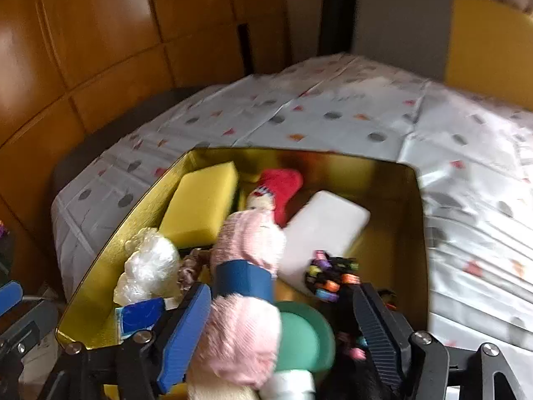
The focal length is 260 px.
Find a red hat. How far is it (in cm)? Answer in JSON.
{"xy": [279, 187], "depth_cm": 24.7}
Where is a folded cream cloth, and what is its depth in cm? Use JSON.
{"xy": [221, 393], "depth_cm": 12.8}
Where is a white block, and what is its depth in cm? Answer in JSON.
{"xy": [325, 223], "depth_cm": 22.7}
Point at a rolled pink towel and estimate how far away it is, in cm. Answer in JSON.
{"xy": [242, 302], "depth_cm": 14.2}
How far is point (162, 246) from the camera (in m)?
0.22
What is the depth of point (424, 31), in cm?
59.1
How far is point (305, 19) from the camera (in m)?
1.07
